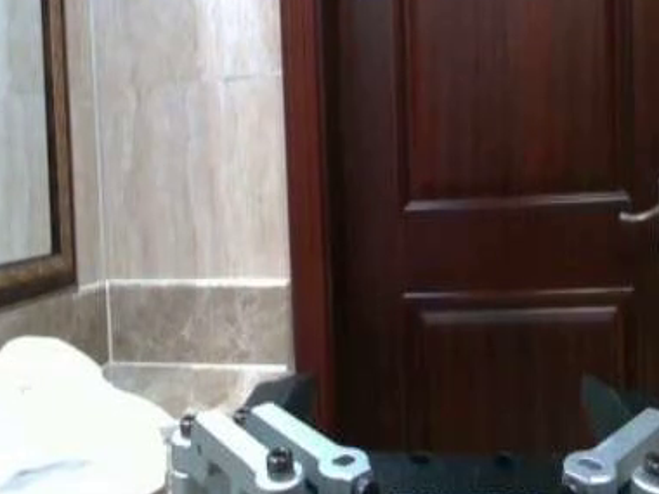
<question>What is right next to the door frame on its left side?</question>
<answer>A tiled wall is just to the left of the door frame.</answer>
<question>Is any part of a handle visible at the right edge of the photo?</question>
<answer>Yes, part of a metal handle is visible there.</answer>
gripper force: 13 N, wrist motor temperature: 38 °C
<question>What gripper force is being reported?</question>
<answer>13 N</answer>
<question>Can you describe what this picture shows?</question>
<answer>A robot gripper's metal parts are at the bottom of the view, facing a dark reddish-brown panelled door, a beige tiled wall, part of a framed mirror-like panel and a bright white object at the lower left.</answer>
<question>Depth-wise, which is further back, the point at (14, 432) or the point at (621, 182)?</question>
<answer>the point at (621, 182)</answer>
